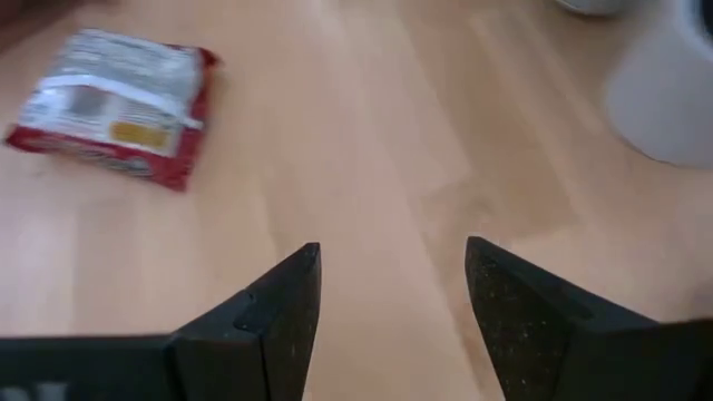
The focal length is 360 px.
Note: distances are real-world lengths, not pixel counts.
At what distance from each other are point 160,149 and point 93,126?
2.01 inches

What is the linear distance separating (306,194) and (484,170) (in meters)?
0.12

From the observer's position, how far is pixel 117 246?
25.3 cm

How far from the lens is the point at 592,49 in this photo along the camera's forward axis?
0.26 m

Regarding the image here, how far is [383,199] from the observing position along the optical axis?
0.787 ft

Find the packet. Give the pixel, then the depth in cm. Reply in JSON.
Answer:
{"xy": [111, 106], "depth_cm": 25.2}

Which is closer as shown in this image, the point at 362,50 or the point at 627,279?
the point at 627,279

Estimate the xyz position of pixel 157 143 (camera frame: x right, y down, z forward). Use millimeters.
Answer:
(-136, -40, 248)

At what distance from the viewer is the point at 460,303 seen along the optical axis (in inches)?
8.36

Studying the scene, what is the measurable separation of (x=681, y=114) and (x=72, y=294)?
394 millimetres

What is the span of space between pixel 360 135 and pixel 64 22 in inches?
12.34

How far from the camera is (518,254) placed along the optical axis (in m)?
0.22

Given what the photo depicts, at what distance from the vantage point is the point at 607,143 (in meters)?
0.23

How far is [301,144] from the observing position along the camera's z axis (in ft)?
0.86

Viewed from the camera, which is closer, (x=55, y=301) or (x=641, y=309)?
(x=641, y=309)

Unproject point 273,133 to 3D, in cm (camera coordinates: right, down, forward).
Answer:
(-6.1, -5.1, 26.9)

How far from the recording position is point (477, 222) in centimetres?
22.7

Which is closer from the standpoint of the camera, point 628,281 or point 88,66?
point 628,281
